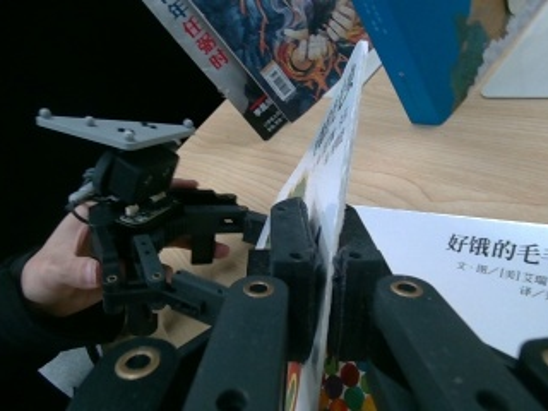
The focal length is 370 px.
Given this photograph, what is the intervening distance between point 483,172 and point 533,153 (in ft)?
0.089

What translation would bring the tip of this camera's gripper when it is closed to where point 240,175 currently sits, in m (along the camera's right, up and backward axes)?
(-0.046, 0.041, -0.297)

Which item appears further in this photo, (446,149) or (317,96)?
(317,96)

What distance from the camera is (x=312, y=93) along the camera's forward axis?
1.351 ft

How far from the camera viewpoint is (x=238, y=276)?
0.304m

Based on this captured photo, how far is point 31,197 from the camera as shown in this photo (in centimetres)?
75.7

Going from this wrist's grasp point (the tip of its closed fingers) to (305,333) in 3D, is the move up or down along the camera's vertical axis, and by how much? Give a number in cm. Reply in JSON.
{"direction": "down", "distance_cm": 1.9}

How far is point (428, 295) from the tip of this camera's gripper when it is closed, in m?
0.048

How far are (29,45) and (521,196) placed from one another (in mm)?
828

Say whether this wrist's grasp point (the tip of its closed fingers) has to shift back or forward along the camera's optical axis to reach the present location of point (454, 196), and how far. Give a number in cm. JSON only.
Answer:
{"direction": "forward", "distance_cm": 11.0}

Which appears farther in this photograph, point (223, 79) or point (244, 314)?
point (223, 79)

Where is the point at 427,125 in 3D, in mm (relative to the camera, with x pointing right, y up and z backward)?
(115, 60, -278)

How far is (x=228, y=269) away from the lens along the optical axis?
1.034 feet

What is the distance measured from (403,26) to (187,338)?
26.7 cm

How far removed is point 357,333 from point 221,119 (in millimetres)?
515

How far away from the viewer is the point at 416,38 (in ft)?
0.763

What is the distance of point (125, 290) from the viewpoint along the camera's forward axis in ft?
0.645

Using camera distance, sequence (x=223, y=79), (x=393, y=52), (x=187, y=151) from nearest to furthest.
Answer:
1. (x=393, y=52)
2. (x=223, y=79)
3. (x=187, y=151)

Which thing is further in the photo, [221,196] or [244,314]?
[221,196]

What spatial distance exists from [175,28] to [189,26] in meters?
0.013

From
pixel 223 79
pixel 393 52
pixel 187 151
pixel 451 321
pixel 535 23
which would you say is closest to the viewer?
pixel 451 321

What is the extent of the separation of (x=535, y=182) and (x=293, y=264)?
0.606 feet

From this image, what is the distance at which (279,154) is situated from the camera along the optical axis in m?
0.387

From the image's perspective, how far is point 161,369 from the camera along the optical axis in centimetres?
5.4

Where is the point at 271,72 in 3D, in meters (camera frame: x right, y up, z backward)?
(-0.003, 0.141, -0.395)

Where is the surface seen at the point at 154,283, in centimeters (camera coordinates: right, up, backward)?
(-6.3, -4.1, -19.6)

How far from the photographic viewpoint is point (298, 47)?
39.3cm
